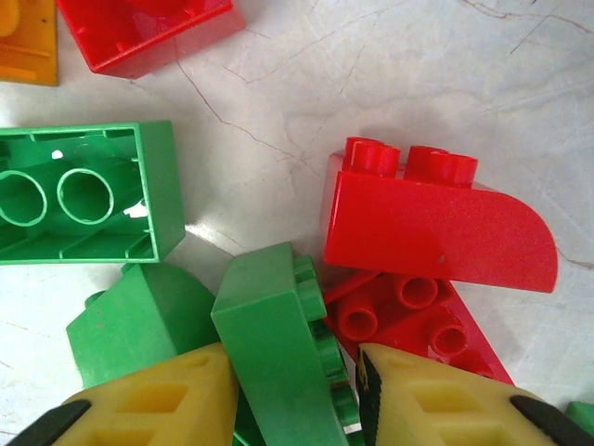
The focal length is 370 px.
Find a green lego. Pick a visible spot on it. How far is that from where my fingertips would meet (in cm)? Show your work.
Where the fingertips would meet: pixel (298, 361), depth ≈ 9.3 cm
Green lego: pixel (269, 308), depth ≈ 7.4 cm
Forward = object depth - fingertip depth = 7.4 - 9.3 = -1.9 cm
Right of the fingertips ≈ -0.6 cm
Down from the fingertips ≈ -1.8 cm
Straight-line distance = √(forward² + right² + down²) = √((-1.9)² + (-0.6)² + (-1.8)²) = 2.7 cm
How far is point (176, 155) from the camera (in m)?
0.100
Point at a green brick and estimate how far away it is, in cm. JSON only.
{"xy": [151, 318], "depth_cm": 8.7}
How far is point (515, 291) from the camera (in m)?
0.108
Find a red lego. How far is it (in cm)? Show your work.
Location: (415, 218)
Opposite edges: (434, 277), (450, 153)
Size in the image = √((450 - 434)² + (277 - 153)²) = 125 px
Actual size ≈ 2.5 cm
Depth = focal length · actual size / size in the image = 370 · 2.5 / 125 = 7.4 cm
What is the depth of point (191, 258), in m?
0.109
